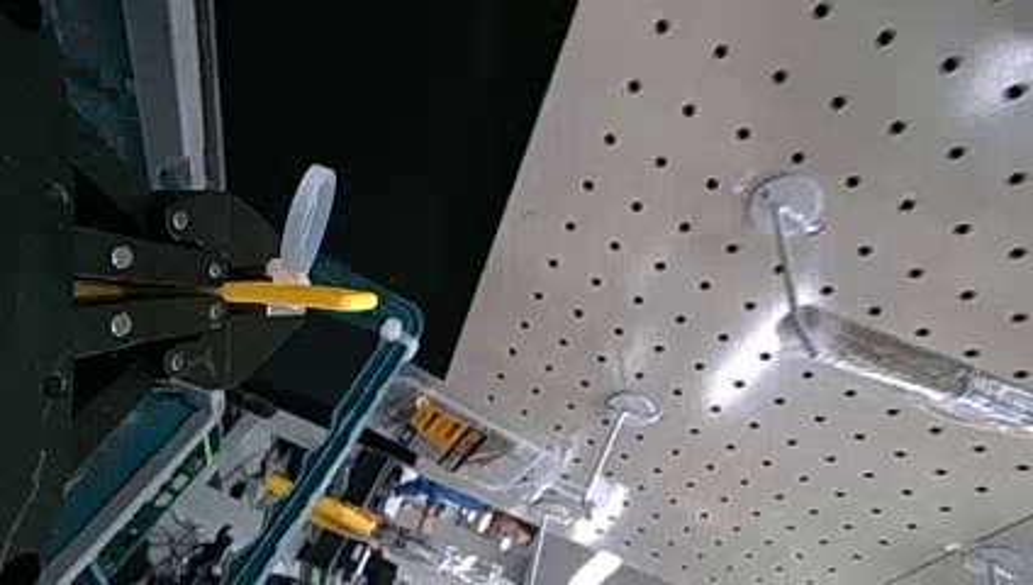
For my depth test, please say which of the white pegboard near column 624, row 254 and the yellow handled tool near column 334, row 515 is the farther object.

the yellow handled tool

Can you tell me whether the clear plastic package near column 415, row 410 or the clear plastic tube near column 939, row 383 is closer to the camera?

the clear plastic tube

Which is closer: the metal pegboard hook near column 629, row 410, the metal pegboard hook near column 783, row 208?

the metal pegboard hook near column 783, row 208

